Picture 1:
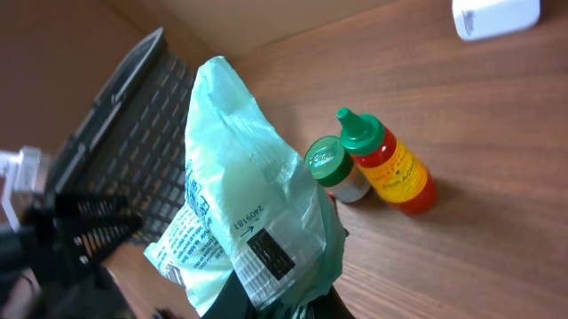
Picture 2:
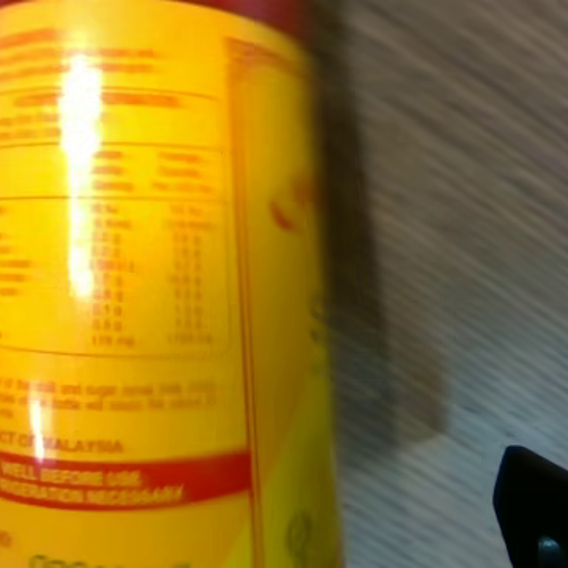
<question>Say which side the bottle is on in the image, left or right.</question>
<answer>left</answer>
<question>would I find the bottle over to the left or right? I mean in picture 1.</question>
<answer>right</answer>
